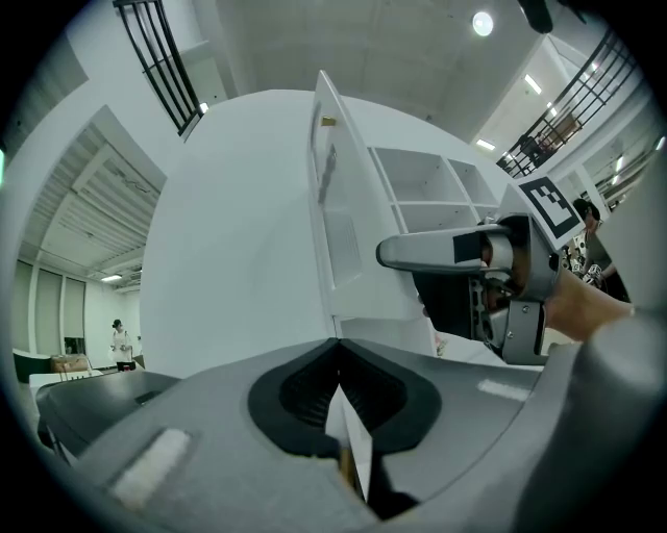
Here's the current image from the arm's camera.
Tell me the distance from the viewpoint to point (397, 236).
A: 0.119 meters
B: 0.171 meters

A

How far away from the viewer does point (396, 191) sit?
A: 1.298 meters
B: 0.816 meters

B

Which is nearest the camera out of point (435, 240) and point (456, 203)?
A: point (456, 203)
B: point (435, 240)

B

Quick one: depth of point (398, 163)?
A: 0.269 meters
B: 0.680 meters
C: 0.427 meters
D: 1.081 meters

B

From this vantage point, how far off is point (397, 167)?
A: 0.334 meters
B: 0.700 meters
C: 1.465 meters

B

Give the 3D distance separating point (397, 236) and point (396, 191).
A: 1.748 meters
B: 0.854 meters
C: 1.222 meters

B

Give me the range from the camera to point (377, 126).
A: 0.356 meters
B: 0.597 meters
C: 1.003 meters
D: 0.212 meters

C

